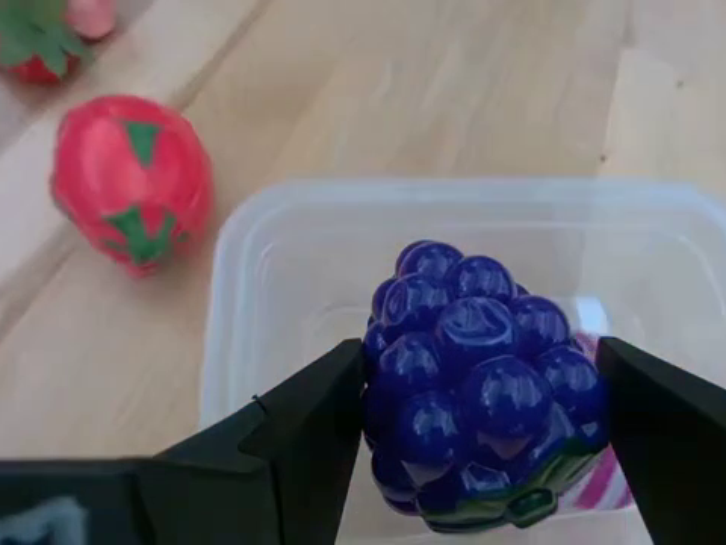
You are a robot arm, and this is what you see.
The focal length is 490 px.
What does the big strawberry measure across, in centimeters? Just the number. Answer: 4.6
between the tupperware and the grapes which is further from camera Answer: tupperware
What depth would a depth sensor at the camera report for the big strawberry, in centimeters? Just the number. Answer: 14.6
